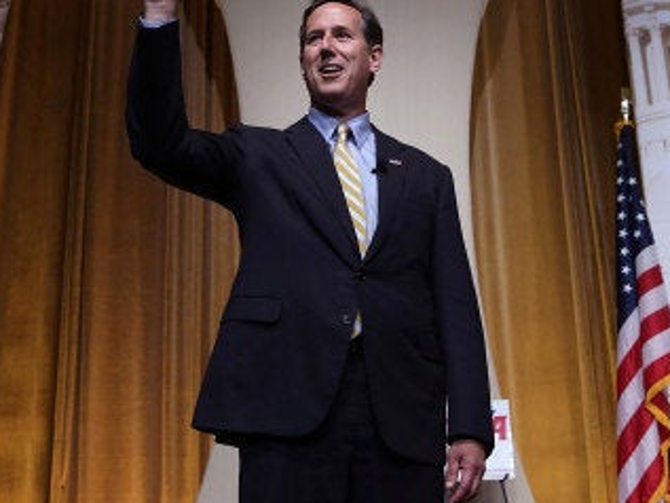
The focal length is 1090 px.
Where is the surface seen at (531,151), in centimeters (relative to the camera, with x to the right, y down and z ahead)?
(68, -35, 376)

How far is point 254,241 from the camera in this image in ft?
5.61

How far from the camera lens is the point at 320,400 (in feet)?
5.08

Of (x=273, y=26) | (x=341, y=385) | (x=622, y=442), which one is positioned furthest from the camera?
(x=273, y=26)

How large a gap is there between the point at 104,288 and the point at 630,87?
76.4 inches

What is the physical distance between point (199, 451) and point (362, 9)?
193cm

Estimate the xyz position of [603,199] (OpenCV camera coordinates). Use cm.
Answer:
(92, -18, 368)

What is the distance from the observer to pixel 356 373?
1603mm

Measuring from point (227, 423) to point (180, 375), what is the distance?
2015mm

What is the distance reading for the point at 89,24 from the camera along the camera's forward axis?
387cm

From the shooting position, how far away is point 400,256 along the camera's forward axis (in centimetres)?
173

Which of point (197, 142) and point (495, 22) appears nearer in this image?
point (197, 142)

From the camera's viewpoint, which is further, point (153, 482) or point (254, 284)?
point (153, 482)

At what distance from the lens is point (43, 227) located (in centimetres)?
369

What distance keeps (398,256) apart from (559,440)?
193cm

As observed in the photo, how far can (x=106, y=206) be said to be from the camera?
368cm

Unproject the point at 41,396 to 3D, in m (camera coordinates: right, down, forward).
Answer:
(-0.92, 0.46, 3.52)

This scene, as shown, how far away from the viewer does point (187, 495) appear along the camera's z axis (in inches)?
135

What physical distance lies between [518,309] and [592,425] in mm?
446

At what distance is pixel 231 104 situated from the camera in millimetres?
3805

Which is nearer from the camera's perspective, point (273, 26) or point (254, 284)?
point (254, 284)

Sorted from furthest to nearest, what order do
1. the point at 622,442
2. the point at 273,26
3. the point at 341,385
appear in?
the point at 273,26 > the point at 622,442 > the point at 341,385

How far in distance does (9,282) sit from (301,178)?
215 cm
